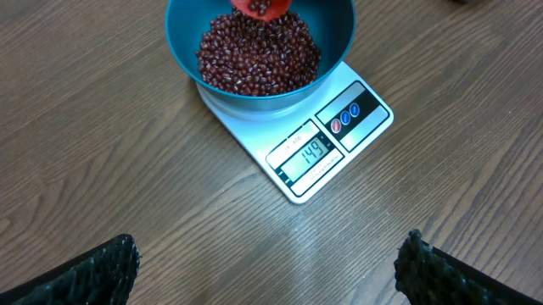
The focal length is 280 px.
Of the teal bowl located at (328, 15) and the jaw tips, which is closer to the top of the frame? The teal bowl located at (328, 15).
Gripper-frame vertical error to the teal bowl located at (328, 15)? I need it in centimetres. 7.6 cm up.
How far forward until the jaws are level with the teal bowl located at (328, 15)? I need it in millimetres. About 244 mm.
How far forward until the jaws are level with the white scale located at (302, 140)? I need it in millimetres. About 199 mm.
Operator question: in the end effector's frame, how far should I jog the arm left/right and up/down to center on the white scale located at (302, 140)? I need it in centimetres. 3.2 cm right, 4.4 cm down.
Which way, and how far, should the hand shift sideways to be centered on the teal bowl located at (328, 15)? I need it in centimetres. 5.7 cm right.
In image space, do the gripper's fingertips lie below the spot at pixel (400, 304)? No.
